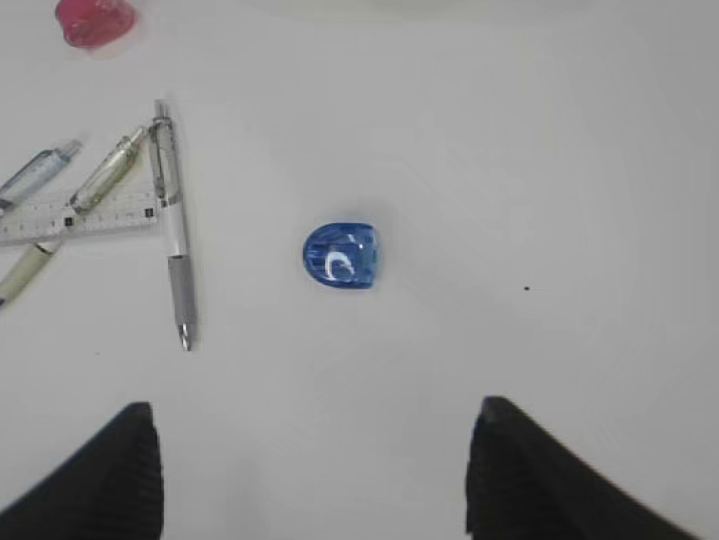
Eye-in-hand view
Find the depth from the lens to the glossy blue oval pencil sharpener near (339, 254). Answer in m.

0.371 meters

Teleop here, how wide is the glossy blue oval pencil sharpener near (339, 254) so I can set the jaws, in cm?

4.0 centimeters

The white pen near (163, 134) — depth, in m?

0.400 meters

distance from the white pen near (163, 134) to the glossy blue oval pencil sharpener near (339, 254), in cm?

12.9 centimeters

